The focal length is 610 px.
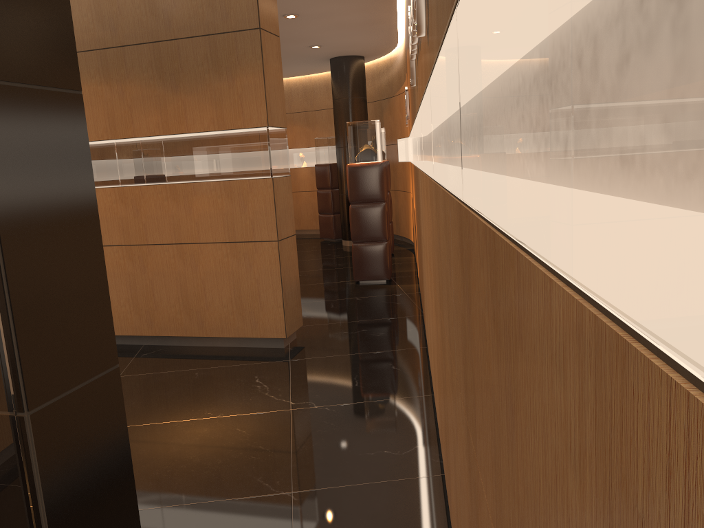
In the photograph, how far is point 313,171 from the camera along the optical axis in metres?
13.0

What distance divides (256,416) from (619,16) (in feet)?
12.3

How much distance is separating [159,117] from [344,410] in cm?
292

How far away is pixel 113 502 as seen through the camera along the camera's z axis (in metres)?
1.99

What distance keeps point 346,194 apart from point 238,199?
19.7 ft

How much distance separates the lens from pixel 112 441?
199cm

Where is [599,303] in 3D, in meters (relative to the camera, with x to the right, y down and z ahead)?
(0.17, 0.03, 0.41)

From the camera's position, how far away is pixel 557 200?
506 mm

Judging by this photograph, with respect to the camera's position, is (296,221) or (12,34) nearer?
(12,34)

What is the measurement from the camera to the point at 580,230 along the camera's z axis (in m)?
0.44

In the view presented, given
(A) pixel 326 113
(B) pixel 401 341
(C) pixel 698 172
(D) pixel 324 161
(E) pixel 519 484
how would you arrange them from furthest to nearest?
(A) pixel 326 113, (D) pixel 324 161, (B) pixel 401 341, (E) pixel 519 484, (C) pixel 698 172

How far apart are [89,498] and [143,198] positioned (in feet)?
12.3

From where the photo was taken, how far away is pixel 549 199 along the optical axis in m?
0.53

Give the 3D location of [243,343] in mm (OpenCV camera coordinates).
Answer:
(-945, 693, 5321)

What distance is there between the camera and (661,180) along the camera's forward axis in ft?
0.98

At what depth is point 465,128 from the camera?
3.90 ft

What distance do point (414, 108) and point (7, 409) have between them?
4011mm

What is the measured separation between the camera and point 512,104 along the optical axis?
68cm

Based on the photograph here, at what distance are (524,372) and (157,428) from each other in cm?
350

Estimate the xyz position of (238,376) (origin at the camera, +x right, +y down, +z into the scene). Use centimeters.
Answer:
(-86, 85, 459)

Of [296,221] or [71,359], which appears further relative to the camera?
[296,221]

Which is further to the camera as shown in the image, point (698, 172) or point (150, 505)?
point (150, 505)

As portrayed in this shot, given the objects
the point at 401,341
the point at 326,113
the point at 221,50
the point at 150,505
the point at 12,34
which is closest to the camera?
the point at 12,34
